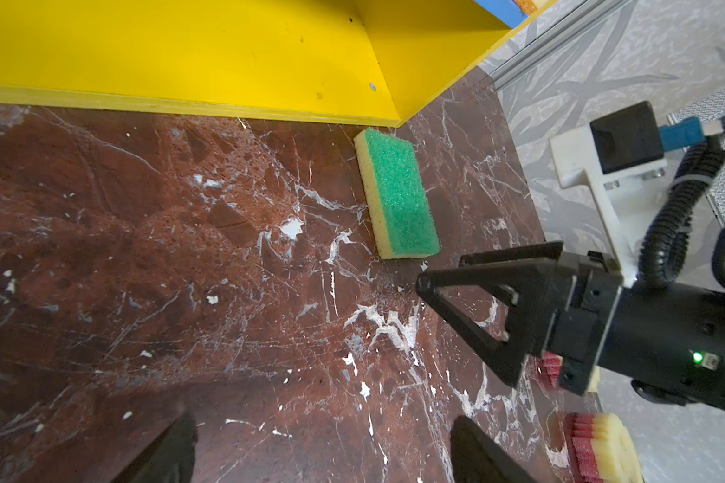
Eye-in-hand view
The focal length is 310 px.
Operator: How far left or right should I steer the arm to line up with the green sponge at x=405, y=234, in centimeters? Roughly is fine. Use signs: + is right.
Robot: +8
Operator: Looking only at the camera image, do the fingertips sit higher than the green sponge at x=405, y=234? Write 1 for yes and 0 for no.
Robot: 0
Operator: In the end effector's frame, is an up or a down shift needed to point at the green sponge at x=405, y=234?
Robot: down
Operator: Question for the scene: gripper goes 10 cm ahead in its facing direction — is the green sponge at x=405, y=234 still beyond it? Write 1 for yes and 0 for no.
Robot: 1
